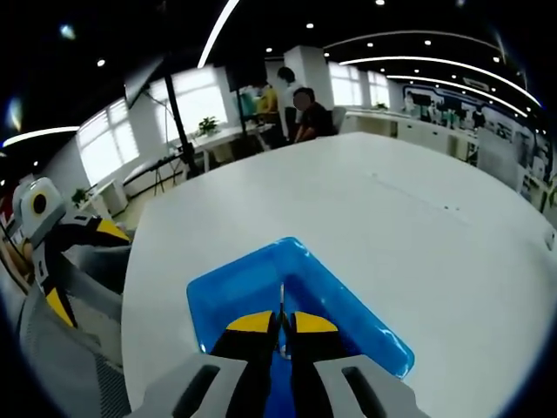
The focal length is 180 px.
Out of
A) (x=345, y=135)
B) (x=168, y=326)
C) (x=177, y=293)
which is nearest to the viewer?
(x=168, y=326)

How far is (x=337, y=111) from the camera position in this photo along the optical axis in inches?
68.22

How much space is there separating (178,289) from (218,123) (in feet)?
12.978

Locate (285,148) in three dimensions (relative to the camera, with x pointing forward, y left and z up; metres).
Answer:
(0.747, -0.016, 0.320)

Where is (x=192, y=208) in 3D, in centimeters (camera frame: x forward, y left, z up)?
(41.7, 21.7, 3.6)

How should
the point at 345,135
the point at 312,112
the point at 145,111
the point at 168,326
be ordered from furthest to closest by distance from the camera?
the point at 145,111 > the point at 312,112 > the point at 345,135 > the point at 168,326

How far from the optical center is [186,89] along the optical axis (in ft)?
8.646

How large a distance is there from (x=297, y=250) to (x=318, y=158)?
46.3 cm

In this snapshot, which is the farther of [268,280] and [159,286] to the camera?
[159,286]

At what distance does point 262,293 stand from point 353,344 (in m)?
0.113

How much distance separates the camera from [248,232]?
30.3cm

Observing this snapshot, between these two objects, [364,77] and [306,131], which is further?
[364,77]

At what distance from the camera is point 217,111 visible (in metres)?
3.166

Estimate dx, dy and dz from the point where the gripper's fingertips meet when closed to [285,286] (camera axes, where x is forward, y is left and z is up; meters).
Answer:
(0.075, 0.000, -0.011)

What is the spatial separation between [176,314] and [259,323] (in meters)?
0.170

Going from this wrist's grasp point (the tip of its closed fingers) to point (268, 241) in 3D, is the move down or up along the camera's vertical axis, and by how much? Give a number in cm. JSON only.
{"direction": "up", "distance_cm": 3.4}

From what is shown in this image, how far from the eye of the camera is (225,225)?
1.080 ft

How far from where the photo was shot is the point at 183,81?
2.513 metres

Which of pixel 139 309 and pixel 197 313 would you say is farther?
pixel 139 309

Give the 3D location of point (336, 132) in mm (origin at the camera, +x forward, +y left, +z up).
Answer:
(1767, -597, 978)

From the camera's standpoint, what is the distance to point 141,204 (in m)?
2.630

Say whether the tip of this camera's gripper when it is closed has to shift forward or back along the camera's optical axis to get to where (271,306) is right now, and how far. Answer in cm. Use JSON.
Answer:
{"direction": "forward", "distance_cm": 5.7}

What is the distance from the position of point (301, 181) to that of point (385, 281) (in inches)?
12.20

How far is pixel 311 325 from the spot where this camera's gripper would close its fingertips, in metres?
0.044

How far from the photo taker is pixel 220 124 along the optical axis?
10.951ft

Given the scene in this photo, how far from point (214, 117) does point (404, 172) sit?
120.16 inches

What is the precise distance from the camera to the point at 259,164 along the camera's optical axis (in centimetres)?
61.2
